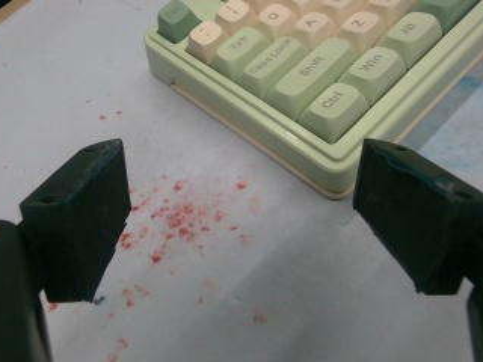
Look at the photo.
The distance of the keyboard @ 319,74 from the Ctrl key @ 332,113 is about two centimetres.
A grasp on the Ctrl key @ 332,113 requires a jaw opening of about two centimetres.
The camera is separated from the Ctrl key @ 332,113 by twelve centimetres.
